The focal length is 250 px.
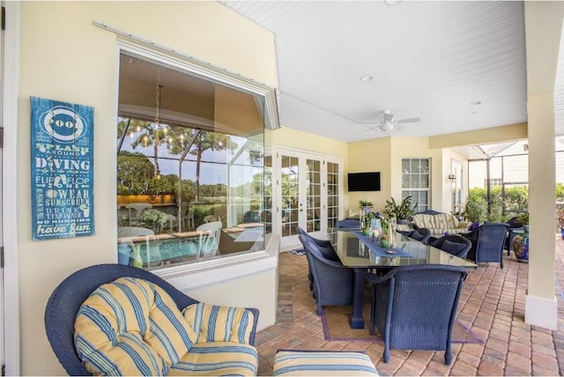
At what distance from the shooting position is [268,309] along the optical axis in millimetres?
2531

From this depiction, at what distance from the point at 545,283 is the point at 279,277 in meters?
3.16

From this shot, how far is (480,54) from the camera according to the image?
291 cm

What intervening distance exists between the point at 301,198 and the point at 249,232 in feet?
10.6

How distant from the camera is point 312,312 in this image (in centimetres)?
284

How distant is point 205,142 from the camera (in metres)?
5.19

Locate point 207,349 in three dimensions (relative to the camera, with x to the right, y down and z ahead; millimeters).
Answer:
(-449, 969, 1507)

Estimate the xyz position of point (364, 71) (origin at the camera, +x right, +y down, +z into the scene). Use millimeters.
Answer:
(1098, -1556, 3332)

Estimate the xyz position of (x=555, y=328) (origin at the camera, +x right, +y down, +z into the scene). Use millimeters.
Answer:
(2744, 1409, 2508)

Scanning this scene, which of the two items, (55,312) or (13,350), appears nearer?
(55,312)

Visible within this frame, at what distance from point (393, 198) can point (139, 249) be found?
6395mm

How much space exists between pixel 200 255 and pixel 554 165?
12.1 ft

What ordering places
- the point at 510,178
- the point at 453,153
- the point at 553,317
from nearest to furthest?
the point at 553,317 < the point at 453,153 < the point at 510,178

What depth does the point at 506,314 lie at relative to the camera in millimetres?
2824

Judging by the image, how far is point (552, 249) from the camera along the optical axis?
259 cm

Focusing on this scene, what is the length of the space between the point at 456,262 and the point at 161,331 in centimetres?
236

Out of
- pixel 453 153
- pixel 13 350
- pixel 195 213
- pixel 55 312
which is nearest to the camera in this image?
pixel 55 312

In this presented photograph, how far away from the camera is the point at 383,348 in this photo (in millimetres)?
2191

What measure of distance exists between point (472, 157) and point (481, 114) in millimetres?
6207

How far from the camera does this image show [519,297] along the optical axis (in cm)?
325

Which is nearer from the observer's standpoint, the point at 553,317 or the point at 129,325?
the point at 129,325

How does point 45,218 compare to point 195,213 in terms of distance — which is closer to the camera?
point 45,218

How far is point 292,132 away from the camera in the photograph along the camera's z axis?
607cm
